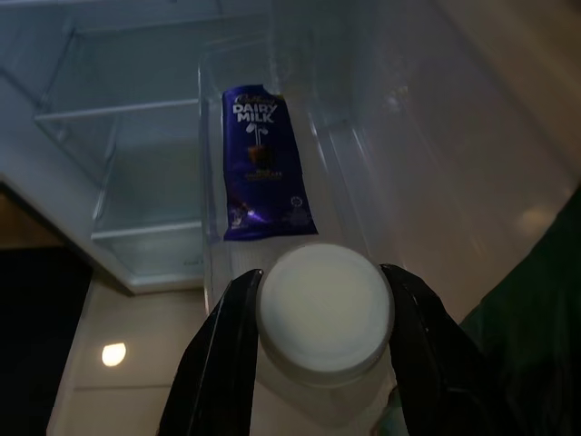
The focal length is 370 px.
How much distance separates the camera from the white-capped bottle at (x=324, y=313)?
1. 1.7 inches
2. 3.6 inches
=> 2
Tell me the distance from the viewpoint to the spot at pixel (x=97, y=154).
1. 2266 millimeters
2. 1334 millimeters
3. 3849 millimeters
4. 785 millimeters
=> 4
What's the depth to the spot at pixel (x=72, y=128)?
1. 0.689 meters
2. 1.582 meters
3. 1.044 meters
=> 1
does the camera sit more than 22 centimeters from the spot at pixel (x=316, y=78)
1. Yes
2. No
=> 1
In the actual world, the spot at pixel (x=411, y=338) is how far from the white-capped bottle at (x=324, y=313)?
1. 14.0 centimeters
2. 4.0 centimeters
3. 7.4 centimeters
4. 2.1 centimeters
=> 4
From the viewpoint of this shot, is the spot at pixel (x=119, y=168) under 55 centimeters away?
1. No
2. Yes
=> 1
